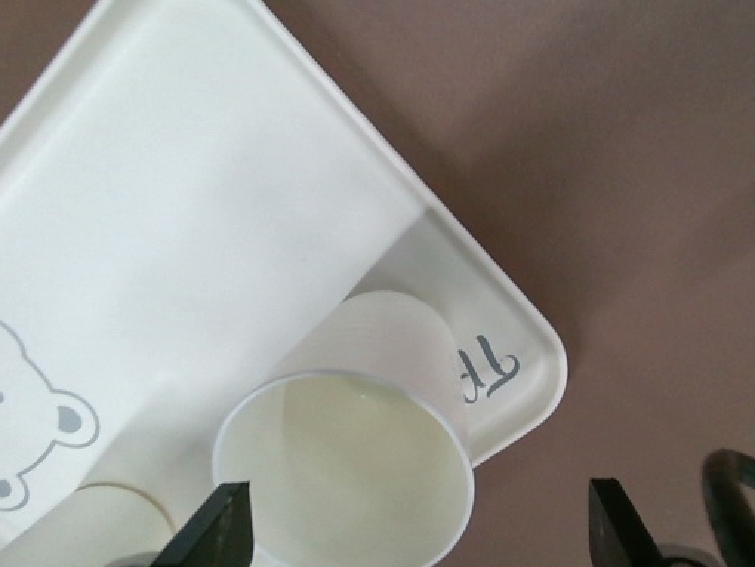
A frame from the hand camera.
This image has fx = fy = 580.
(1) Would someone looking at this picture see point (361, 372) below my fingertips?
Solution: no
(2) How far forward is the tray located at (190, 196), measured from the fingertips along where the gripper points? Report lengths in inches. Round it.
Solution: 3 inches
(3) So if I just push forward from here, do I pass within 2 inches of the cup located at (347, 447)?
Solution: yes
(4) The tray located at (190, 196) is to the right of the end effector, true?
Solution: no
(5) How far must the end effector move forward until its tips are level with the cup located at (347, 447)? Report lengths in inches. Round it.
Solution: 2 inches
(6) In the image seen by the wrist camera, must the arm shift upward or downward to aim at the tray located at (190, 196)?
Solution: up
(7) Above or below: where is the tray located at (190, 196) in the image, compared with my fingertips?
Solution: above
